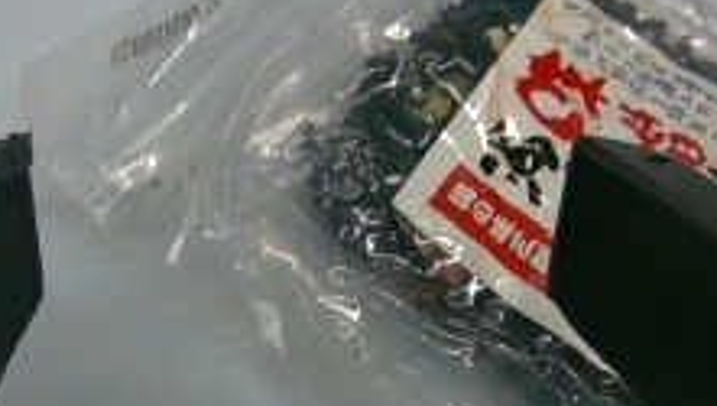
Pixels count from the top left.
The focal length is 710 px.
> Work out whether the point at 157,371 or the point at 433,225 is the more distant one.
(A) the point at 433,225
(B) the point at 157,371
A
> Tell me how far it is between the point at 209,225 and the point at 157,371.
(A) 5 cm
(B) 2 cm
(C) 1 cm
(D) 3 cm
D
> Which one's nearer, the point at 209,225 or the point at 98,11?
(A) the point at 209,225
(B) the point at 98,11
A
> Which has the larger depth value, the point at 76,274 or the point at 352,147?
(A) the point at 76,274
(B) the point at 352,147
B
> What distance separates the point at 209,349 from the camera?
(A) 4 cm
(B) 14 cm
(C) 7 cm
B
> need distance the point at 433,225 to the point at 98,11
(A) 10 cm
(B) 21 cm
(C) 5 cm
A
